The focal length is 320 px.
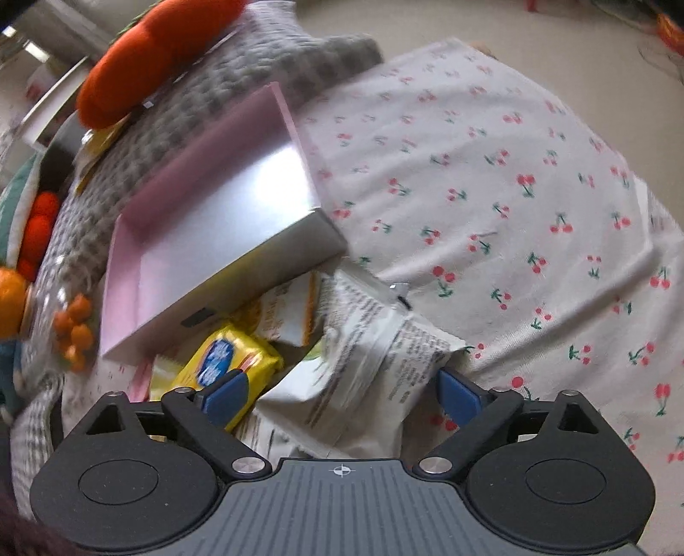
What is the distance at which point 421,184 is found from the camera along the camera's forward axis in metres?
0.204

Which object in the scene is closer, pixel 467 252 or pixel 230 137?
pixel 467 252

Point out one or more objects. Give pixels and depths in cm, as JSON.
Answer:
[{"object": "yellow-blue packet", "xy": [231, 359], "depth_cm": 18.2}, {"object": "white printed packet", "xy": [367, 359], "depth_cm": 14.2}]

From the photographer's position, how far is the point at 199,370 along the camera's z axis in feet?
0.596

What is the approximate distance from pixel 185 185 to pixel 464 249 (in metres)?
0.316

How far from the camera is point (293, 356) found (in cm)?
19.2

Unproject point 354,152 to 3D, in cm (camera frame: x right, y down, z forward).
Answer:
(0.9, -11.5, 24.0)

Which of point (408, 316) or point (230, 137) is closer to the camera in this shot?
point (408, 316)

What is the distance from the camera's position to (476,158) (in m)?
0.193

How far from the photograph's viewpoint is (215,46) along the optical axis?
14.23 inches

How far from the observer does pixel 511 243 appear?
0.542 ft

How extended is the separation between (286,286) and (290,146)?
15.0 cm

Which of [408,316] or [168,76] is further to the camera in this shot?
[168,76]

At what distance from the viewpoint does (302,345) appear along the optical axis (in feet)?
0.597

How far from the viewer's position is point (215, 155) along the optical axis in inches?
12.00

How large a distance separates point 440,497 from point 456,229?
0.538 feet

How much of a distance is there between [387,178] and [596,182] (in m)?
0.150

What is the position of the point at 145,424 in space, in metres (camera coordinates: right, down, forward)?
(-0.058, 0.038, 0.075)
